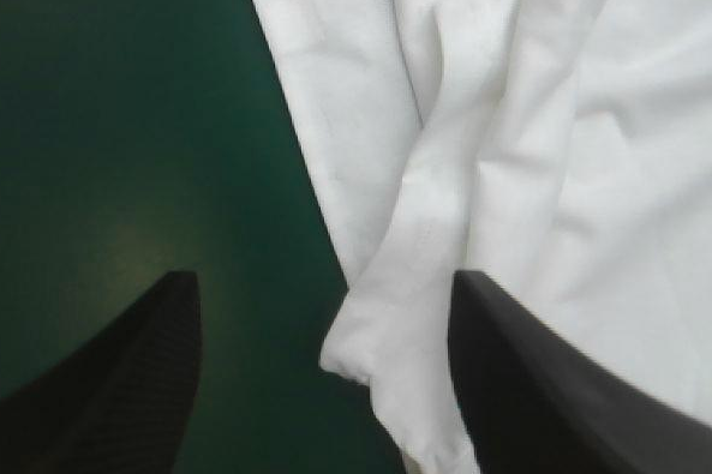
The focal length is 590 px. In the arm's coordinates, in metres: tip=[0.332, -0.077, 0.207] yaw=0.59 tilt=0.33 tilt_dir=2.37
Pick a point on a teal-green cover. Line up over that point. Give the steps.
Teal-green cover: at (89, 77)
Where the gripper would land: (348, 221)
Offset right in the image ≈ -0.107 m
Offset up in the image ≈ 0.063 m
Image right, in the arm's axes = (cos(yaw), sin(yaw)) = (cos(0.59), sin(0.59)) = (0.831, 0.556)
Image up, in the arm's axes = (-sin(yaw), cos(yaw)) = (-0.556, 0.831)
Move = offset right · image right + offset up · image up = -0.107 · (0.831, 0.556) + 0.063 · (-0.556, 0.831) = (-0.124, -0.007) m
Goal = tip + move = (0.332, -0.077) + (-0.124, -0.007) = (0.208, -0.084) m
Length of the move = √((-0.124)² + (-0.007)²) = 0.124 m
Lined up before moving (within 0.02 m)? 0.124 ≥ 0.02, so no
